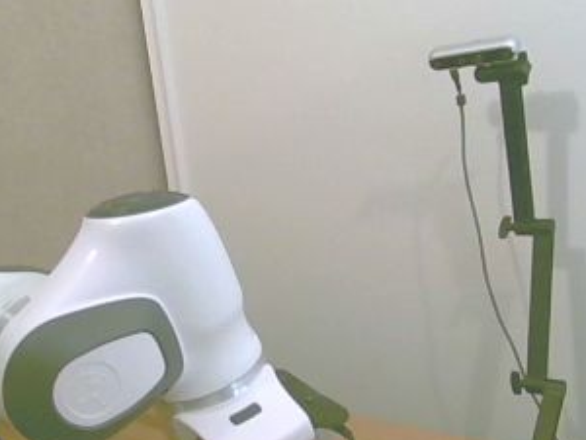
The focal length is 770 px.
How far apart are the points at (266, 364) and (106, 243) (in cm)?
14.2
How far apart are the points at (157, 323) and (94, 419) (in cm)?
6.6
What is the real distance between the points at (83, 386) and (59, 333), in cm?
3.3
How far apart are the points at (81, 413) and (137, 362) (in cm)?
4.3
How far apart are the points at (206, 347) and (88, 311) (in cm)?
8.4
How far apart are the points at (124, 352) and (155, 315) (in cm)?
3.0
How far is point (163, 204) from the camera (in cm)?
47.1
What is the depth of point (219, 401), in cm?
50.2
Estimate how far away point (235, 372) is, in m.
0.503
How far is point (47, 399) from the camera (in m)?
0.436
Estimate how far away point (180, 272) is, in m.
0.474
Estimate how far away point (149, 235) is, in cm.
46.5
